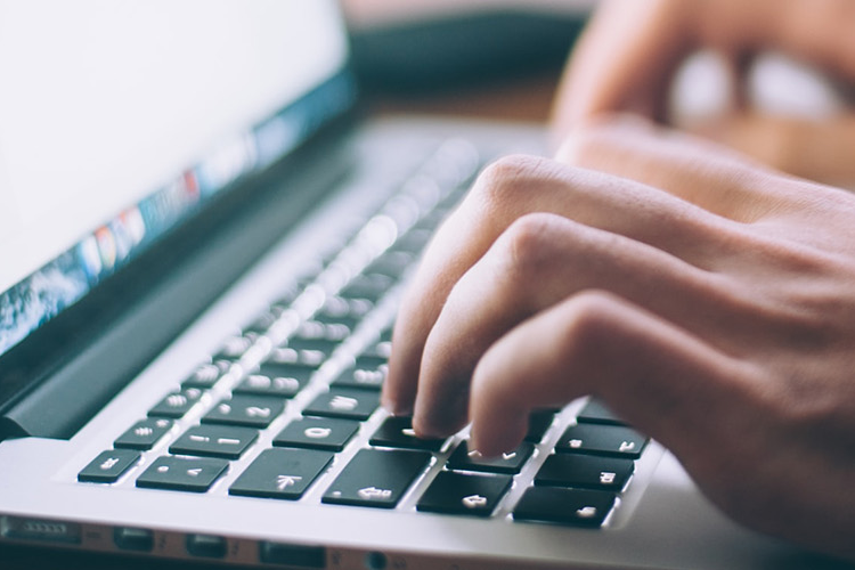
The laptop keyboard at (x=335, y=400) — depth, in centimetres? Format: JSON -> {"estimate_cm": 31.8}
